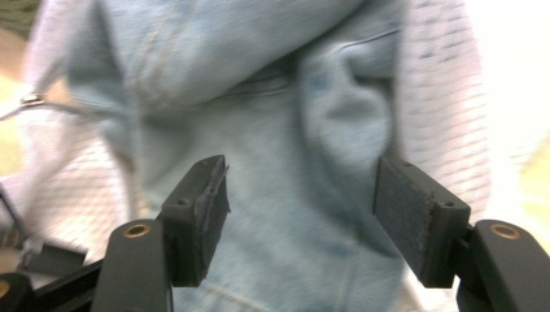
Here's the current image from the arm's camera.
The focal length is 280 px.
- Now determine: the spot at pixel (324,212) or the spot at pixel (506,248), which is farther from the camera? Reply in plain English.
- The farther one is the spot at pixel (324,212).
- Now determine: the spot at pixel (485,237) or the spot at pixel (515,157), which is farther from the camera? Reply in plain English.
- The farther one is the spot at pixel (515,157).
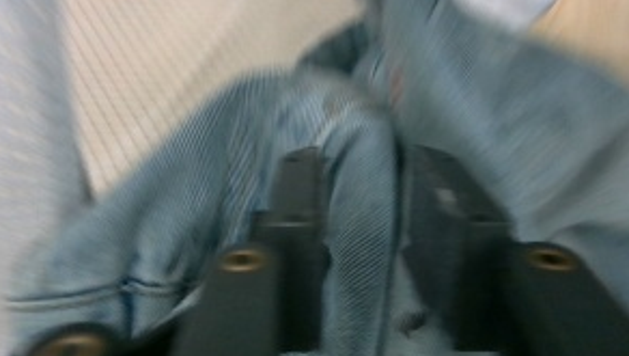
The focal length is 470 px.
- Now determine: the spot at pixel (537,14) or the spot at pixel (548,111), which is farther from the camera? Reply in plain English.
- The farther one is the spot at pixel (537,14).
